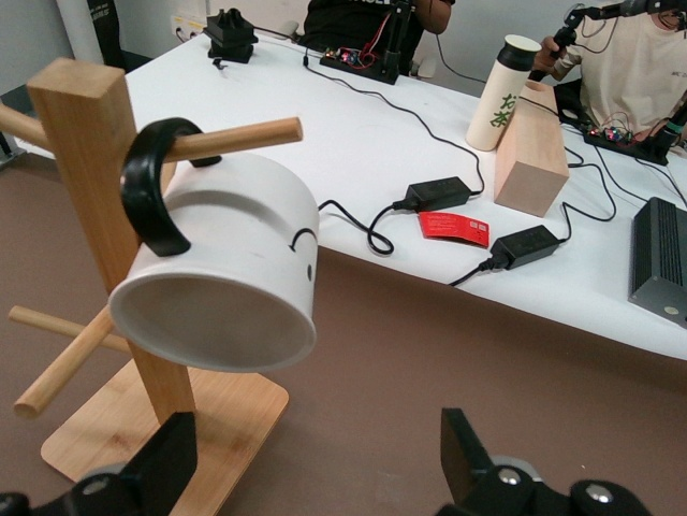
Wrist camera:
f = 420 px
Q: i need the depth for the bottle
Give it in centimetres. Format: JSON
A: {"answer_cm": 76.1}
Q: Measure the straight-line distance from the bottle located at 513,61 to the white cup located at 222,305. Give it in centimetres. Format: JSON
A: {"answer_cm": 76.8}
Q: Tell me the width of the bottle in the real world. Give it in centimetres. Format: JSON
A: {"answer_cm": 6.5}
